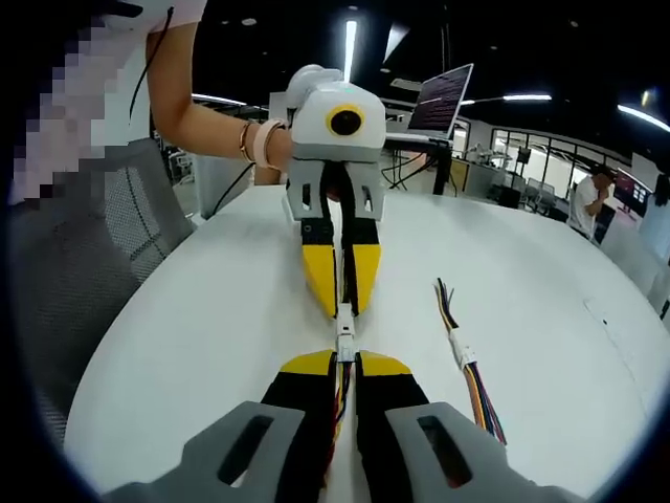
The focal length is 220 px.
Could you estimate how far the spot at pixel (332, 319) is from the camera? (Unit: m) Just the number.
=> 0.165
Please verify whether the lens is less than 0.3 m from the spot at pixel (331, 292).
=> Yes.
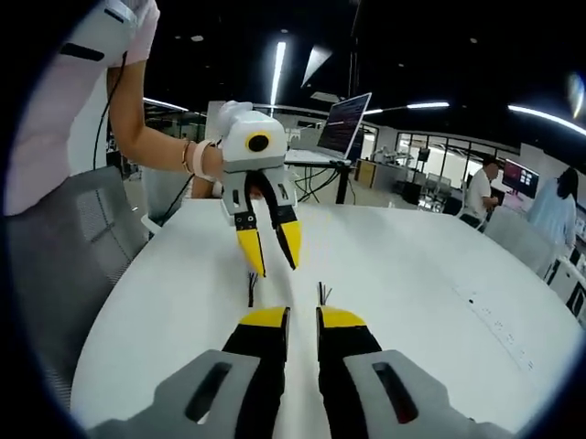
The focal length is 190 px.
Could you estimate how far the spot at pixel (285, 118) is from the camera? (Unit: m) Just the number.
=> 5.874
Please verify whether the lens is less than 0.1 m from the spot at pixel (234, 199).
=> No.
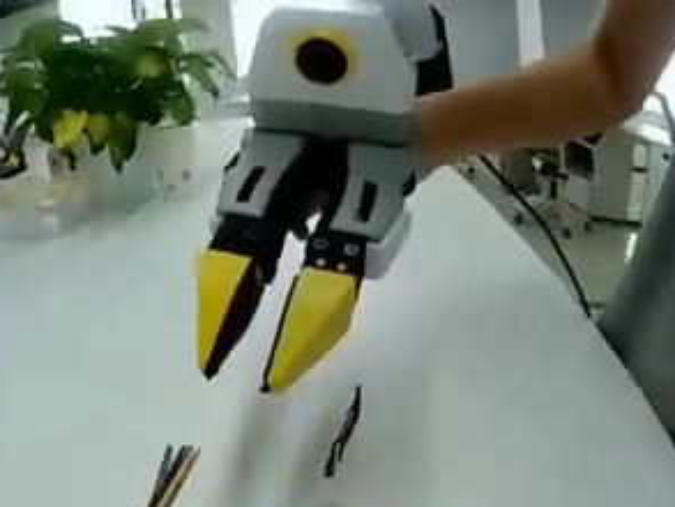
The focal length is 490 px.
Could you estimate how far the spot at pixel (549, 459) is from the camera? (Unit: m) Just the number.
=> 0.234
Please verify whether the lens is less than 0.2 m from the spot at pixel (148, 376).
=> No.
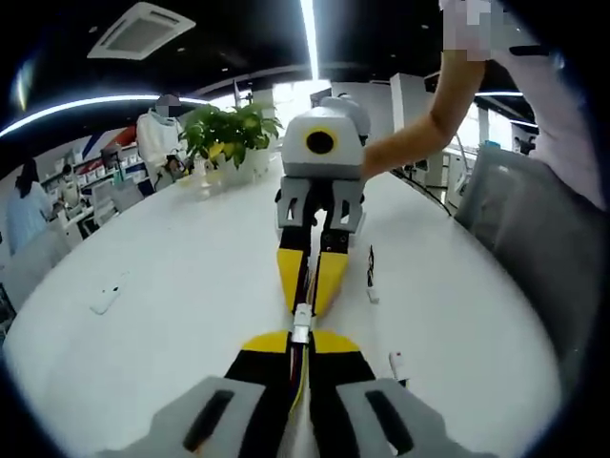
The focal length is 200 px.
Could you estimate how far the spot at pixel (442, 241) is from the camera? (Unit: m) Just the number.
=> 0.254
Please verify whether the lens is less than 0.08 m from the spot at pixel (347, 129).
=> No.
